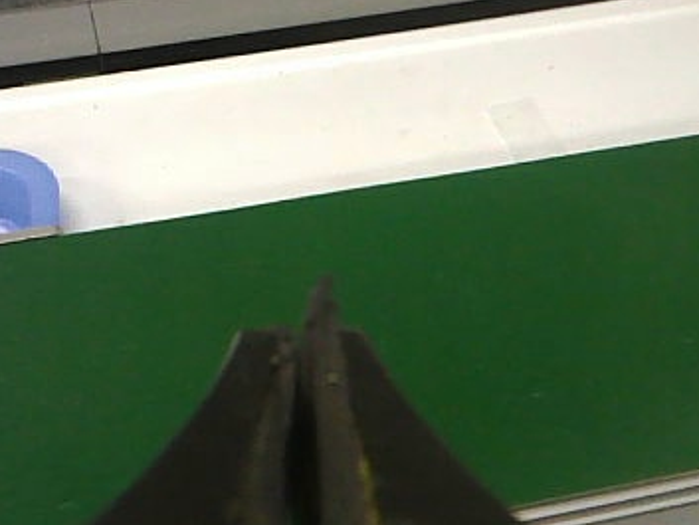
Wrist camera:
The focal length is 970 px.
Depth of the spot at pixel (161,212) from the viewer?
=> approximately 49.9 centimetres
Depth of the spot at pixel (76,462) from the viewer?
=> approximately 34.1 centimetres
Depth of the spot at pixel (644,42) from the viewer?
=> approximately 58.9 centimetres
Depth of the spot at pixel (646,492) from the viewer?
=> approximately 34.7 centimetres
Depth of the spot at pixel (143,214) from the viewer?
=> approximately 49.9 centimetres
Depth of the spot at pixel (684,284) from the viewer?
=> approximately 39.5 centimetres
